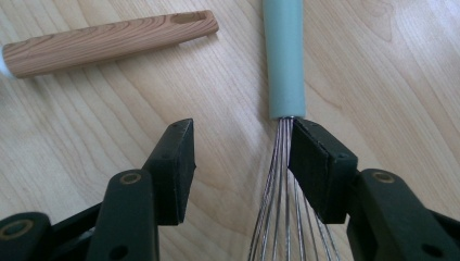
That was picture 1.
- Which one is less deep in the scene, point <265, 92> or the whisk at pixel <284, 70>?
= whisk at pixel <284, 70>
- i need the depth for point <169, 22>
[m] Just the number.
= 0.142
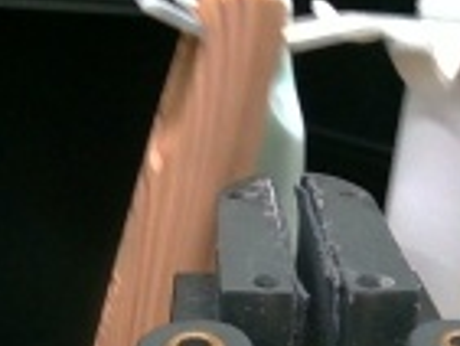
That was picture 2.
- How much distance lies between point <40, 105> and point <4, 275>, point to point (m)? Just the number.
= 0.310
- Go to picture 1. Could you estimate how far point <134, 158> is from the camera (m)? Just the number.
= 0.156
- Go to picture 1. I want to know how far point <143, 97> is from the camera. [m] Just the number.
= 0.157
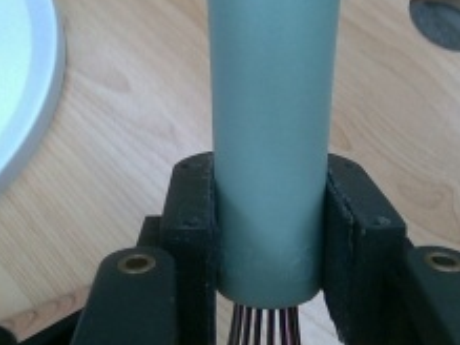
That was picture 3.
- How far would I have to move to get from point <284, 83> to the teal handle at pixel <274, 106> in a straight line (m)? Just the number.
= 0.004
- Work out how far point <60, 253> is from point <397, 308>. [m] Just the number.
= 0.158
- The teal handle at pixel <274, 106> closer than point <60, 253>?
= yep
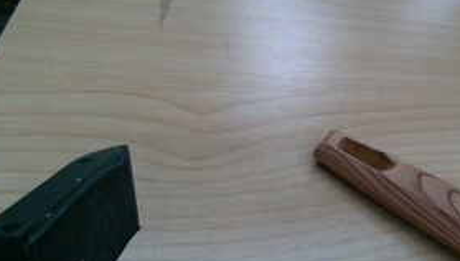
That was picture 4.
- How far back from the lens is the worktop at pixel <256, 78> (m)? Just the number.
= 0.182
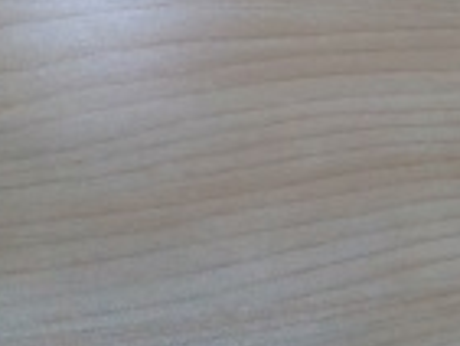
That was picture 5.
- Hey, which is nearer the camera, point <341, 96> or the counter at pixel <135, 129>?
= counter at pixel <135, 129>
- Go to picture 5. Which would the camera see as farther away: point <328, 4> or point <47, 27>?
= point <328, 4>
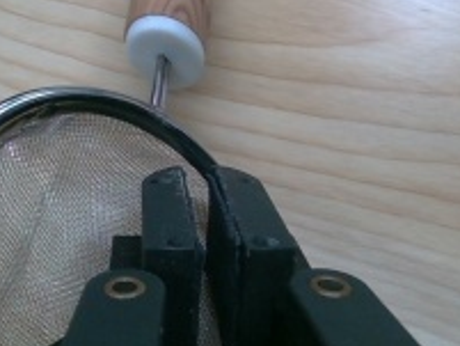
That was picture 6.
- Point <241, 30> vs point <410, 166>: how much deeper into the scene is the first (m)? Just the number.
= 0.020
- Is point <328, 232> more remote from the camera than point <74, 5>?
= nope
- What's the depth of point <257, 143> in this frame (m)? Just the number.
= 0.129
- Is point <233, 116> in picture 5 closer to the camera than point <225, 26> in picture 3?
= nope
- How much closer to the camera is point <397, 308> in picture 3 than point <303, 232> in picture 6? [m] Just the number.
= 0.042
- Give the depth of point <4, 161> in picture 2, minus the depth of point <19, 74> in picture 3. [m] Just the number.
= 0.991
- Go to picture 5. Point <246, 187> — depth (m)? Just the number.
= 0.157
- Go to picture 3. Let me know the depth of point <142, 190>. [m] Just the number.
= 0.207
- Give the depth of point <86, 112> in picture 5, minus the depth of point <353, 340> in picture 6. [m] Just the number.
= 0.094
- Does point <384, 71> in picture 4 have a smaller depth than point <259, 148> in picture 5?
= nope
